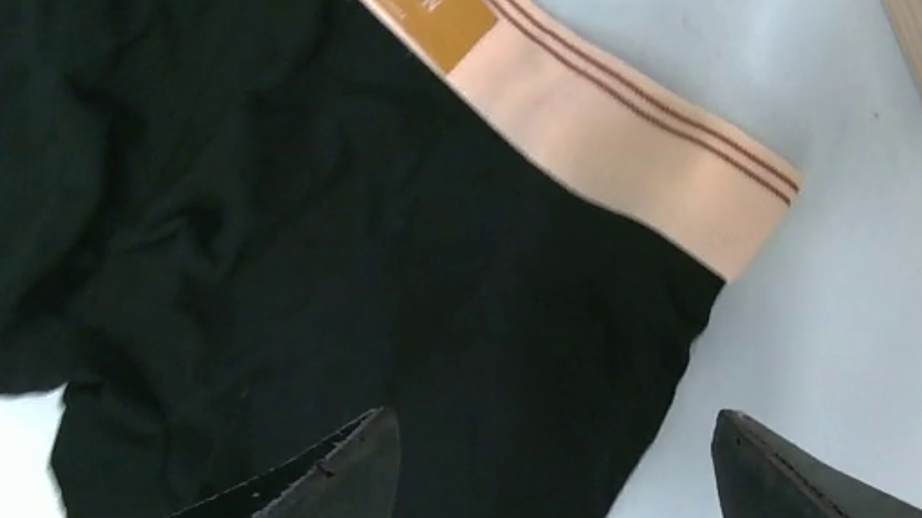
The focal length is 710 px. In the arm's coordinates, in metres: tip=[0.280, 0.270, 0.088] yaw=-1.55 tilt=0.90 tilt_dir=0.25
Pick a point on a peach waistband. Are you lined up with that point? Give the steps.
Peach waistband: pixel (630, 147)
Where the gripper would land if lowered straight down: (610, 392)
Gap right in the picture ≈ 0.008 m
Gap up in the picture ≈ 0.068 m
Picture right, in the arm's axes = (cos(yaw), sin(yaw)) = (cos(-1.55), sin(-1.55)) = (0.021, -1.000)
Picture up, in the arm's axes = (-sin(yaw), cos(yaw)) = (1.000, 0.021)
Move = gap right · picture right + gap up · picture up = 0.008 · (0.021, -1.000) + 0.068 · (1.000, 0.021) = (0.068, -0.007) m
Target = tip + move = (0.280, 0.270) + (0.068, -0.007) = (0.348, 0.263) m
Distance to move = √(0.068² + (-0.007)²) = 0.068 m
Lined up (within 0.02 m)? 0.068 ≥ 0.02, so no
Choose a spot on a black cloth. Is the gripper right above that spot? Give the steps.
Black cloth: pixel (253, 233)
Where the gripper would land if lowered straight down: (610, 392)
Gap right in the picture ≈ -0.111 m
Gap up in the picture ≈ 0.049 m
Picture right, in the arm's axes = (cos(yaw), sin(yaw)) = (cos(-1.55), sin(-1.55)) = (0.021, -1.000)
Picture up, in the arm's axes = (-sin(yaw), cos(yaw)) = (1.000, 0.021)
Move = gap right · picture right + gap up · picture up = -0.111 · (0.021, -1.000) + 0.049 · (1.000, 0.021) = (0.047, 0.112) m
Target = tip + move = (0.280, 0.270) + (0.047, 0.112) = (0.327, 0.382) m
Distance to move = √(0.047² + 0.112²) = 0.121 m
Lined up (within 0.02 m)? 0.121 ≥ 0.02, so no
